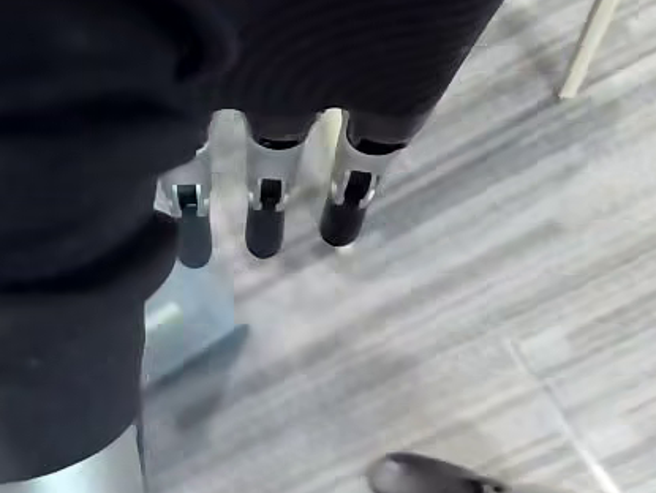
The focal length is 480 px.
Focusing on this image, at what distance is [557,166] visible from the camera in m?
0.64

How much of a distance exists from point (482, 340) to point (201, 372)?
1.123ft

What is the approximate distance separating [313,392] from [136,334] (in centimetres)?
52.0

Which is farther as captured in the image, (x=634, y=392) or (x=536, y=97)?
(x=536, y=97)

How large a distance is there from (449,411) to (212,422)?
280mm

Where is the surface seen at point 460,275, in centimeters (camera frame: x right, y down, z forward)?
(15.7, 3.7, 59.9)

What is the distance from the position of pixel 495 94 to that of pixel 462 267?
9.80 inches

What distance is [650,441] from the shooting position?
512 mm

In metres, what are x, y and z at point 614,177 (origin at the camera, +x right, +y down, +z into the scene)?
(0.332, -0.076, 0.626)

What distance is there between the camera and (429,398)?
54.3 centimetres

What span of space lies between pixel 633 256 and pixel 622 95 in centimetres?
21.3

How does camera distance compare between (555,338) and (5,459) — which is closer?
(5,459)

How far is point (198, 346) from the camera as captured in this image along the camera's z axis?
57.7 centimetres

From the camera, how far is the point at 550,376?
21.37 inches

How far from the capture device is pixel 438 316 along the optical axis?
1.905 feet

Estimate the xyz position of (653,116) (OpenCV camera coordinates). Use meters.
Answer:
(0.385, -0.150, 0.653)

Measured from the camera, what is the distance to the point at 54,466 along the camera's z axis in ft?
0.27

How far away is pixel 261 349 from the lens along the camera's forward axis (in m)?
0.59

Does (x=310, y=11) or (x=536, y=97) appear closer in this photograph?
(x=310, y=11)

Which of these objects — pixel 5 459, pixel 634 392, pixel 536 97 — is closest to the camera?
pixel 5 459

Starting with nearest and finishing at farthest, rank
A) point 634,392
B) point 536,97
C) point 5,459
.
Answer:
point 5,459 < point 634,392 < point 536,97

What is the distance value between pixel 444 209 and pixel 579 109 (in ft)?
0.68

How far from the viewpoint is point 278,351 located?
0.59 metres
